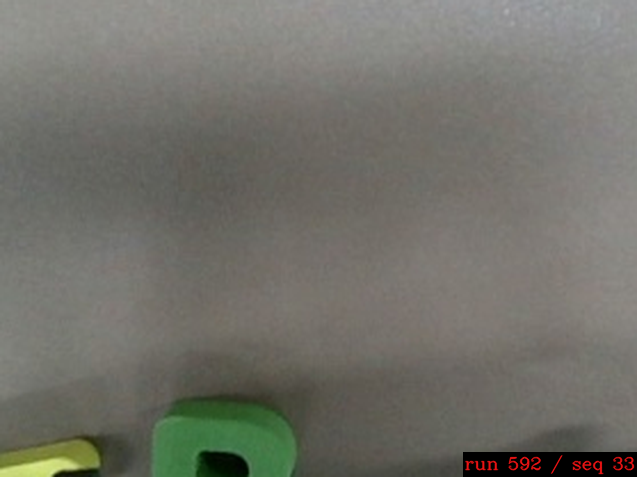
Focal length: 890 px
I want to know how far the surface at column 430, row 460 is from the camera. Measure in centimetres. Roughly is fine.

17 centimeters

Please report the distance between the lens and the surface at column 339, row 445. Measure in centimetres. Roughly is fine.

17 centimeters

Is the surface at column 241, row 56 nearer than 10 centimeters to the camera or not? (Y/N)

N

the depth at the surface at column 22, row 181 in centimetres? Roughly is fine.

16 centimeters

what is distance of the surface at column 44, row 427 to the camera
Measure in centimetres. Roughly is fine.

18 centimeters

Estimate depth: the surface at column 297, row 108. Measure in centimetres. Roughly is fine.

16 centimeters

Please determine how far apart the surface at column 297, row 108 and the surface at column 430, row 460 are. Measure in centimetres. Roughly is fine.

7 centimeters

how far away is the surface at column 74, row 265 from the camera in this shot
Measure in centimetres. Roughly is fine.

17 centimeters

